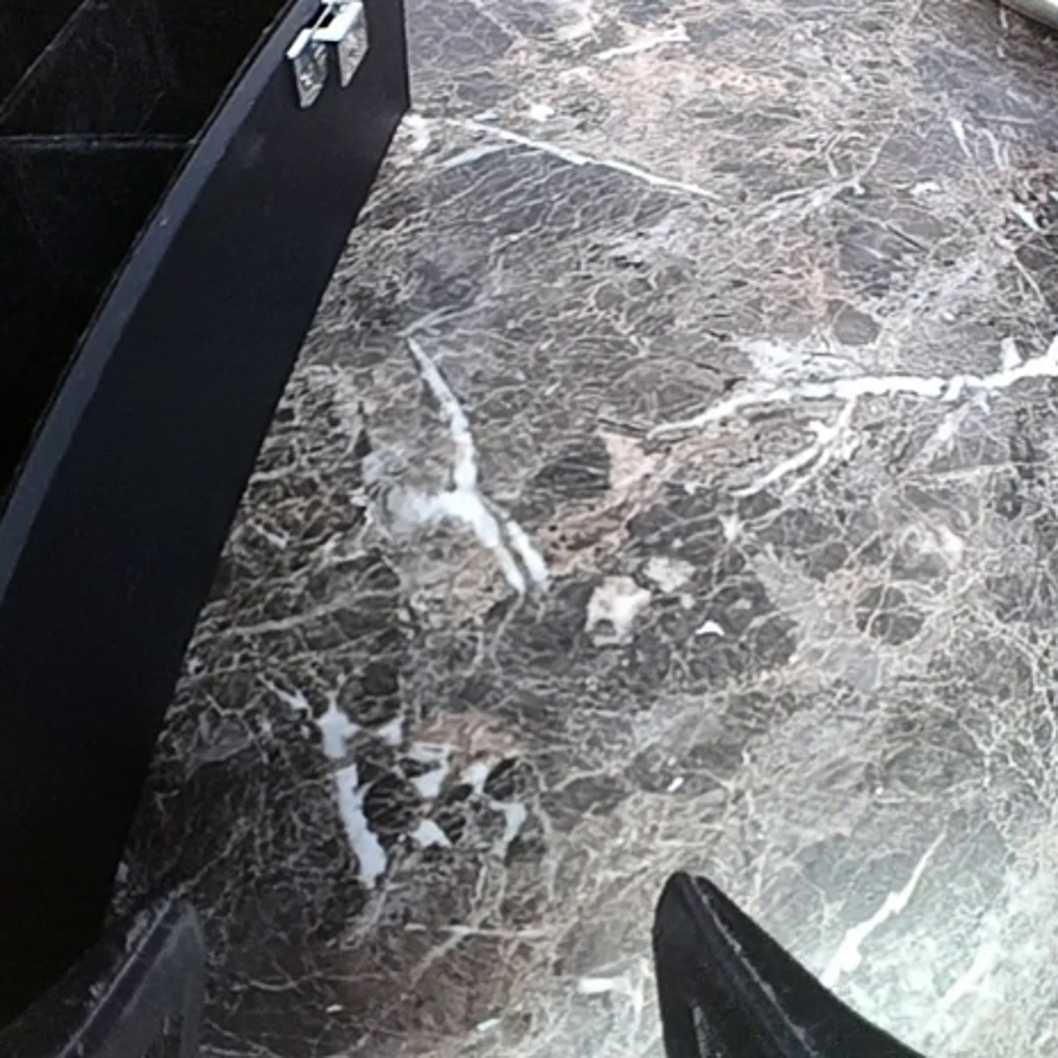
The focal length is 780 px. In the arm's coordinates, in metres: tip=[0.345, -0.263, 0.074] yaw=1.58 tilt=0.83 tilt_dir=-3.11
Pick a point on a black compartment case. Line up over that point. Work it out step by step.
Black compartment case: pixel (135, 489)
Where the gripper would land: (434, 888)
Gap right in the picture ~ -0.048 m
Gap up in the picture ~ 0.067 m
Picture right, in the arm's axes = (cos(yaw), sin(yaw)) = (cos(1.58), sin(1.58)) = (-0.009, 1.000)
Picture up, in the arm's axes = (-sin(yaw), cos(yaw)) = (-1.000, -0.009)
Move = gap right * picture right + gap up * picture up = -0.048 * (-0.009, 1.000) + 0.067 * (-1.000, -0.009) = (-0.067, -0.049) m
Target = tip + move = (0.345, -0.263) + (-0.067, -0.049) = (0.278, -0.312) m
Distance to move = sqrt((-0.067)**2 + (-0.049)**2) = 0.083 m
Lined up to begin with (within 0.02 m)? 0.083 >= 0.02, so no
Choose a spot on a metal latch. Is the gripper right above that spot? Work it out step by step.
Metal latch: pixel (324, 39)
Where the gripper would land: (434, 888)
Gap right in the picture ~ -0.017 m
Gap up in the picture ~ 0.156 m
Picture right, in the arm's axes = (cos(yaw), sin(yaw)) = (cos(1.58), sin(1.58)) = (-0.009, 1.000)
Picture up, in the arm's axes = (-sin(yaw), cos(yaw)) = (-1.000, -0.009)
Move = gap right * picture right + gap up * picture up = -0.017 * (-0.009, 1.000) + 0.156 * (-1.000, -0.009) = (-0.156, -0.018) m
Target = tip + move = (0.345, -0.263) + (-0.156, -0.018) = (0.189, -0.281) m
Distance to move = sqrt((-0.156)**2 + (-0.018)**2) = 0.157 m
Lined up (within 0.02 m)? 0.157 >= 0.02, so no
